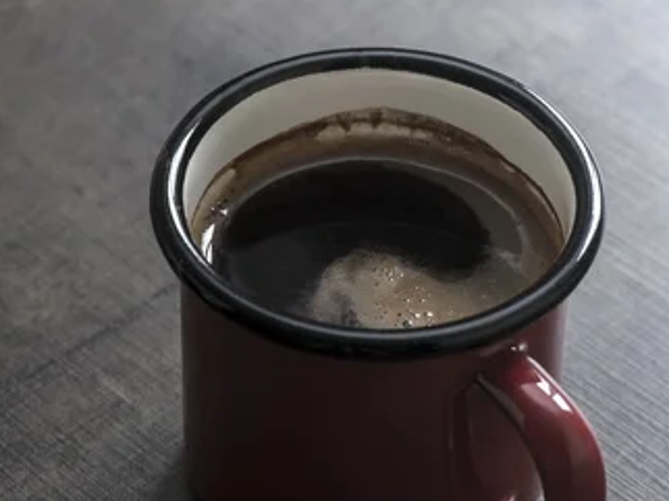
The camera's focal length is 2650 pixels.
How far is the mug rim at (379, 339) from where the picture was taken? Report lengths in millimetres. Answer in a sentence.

The mug rim at (379, 339) sits 483 millimetres from the camera.

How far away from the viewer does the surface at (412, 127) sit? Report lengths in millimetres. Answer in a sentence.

From the lens, the surface at (412, 127) is about 551 millimetres away.

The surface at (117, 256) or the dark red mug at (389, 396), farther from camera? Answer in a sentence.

Of the pair the surface at (117, 256) and the dark red mug at (389, 396), the one farther out is the surface at (117, 256).

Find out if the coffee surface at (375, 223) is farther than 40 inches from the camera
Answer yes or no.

no

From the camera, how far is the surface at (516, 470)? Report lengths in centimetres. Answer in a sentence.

The camera is separated from the surface at (516, 470) by 52.5 centimetres.

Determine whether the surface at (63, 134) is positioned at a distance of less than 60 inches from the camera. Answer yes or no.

yes

